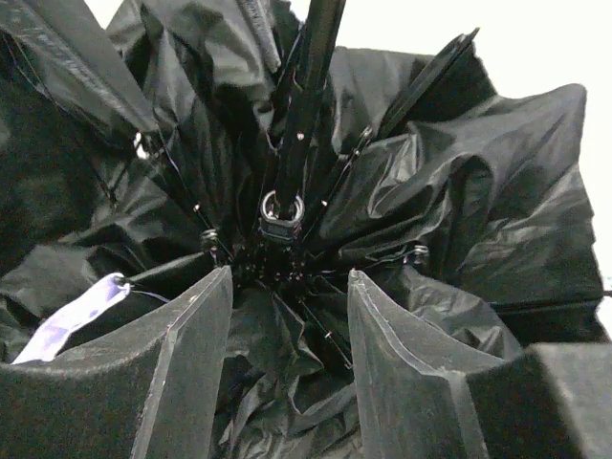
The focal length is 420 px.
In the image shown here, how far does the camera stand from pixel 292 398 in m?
0.24

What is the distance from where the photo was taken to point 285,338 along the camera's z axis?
0.847ft

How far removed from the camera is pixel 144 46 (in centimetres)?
28.2

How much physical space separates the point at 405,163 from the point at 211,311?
17.5 centimetres

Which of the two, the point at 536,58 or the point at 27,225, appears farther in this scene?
the point at 536,58

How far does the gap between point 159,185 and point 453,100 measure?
0.706ft

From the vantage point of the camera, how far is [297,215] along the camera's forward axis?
0.612 feet

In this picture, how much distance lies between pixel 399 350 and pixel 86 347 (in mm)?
60

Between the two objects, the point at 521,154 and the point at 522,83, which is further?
the point at 522,83

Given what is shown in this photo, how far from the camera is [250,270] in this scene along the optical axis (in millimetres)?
275

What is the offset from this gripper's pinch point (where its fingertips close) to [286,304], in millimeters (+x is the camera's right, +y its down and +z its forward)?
(-7, 32, 126)

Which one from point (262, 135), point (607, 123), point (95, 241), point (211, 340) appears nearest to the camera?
point (211, 340)

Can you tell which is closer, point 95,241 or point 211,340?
point 211,340

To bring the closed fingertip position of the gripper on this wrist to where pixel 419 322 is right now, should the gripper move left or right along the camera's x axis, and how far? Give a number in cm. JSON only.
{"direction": "right", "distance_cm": 3.3}

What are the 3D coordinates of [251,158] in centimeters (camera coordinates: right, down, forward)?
(-4.0, -5.1, 30.0)

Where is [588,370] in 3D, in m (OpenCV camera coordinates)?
(0.022, 0.011, 0.032)

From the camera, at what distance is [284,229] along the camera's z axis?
19.2cm

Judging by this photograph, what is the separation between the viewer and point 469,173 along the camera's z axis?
0.24 m

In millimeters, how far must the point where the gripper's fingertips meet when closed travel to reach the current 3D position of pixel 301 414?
116

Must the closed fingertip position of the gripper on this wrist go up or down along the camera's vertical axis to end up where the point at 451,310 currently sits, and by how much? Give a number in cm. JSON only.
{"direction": "down", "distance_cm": 2.5}

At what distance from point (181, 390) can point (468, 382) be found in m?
0.07

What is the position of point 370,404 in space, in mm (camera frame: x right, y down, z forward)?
(15, 42, 99)

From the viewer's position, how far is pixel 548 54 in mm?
451

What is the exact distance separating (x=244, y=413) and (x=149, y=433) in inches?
7.88

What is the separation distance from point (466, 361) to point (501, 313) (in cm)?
20.7

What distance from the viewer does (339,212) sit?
0.909 feet

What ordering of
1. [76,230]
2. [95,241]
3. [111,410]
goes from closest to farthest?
1. [111,410]
2. [95,241]
3. [76,230]
